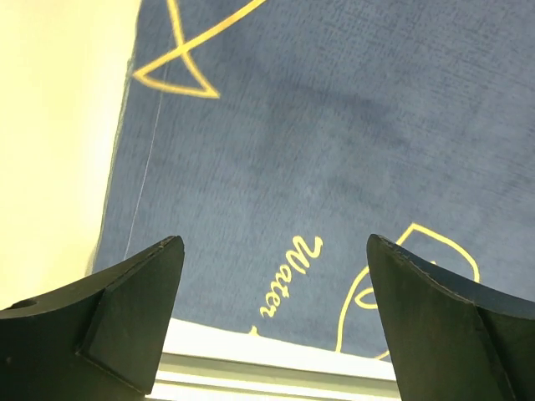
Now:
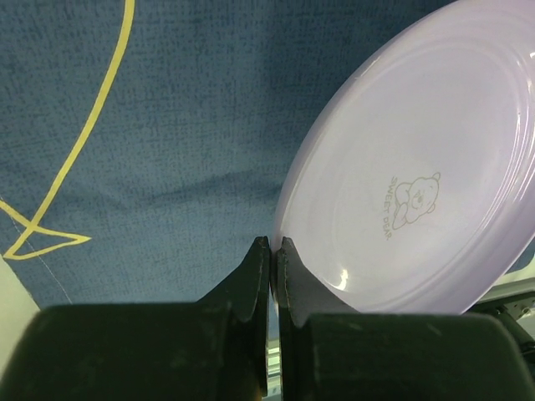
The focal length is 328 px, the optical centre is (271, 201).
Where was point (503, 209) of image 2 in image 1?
out of view
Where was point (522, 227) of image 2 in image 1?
out of view
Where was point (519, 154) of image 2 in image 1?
out of view
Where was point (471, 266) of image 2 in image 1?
out of view
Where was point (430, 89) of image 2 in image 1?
out of view
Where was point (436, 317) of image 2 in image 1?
on the gripper
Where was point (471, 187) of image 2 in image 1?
out of view
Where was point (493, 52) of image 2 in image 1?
out of view
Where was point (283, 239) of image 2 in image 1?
on the gripper
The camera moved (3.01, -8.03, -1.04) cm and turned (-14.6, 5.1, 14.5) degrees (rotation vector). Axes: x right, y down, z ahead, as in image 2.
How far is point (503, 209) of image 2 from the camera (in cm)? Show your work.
Same point in image 1: out of view, so can't triangulate
Estimated depth ≈ 21.5 cm
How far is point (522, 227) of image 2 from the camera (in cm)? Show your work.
Same point in image 1: out of view, so can't triangulate
Estimated depth ≈ 21.6 cm
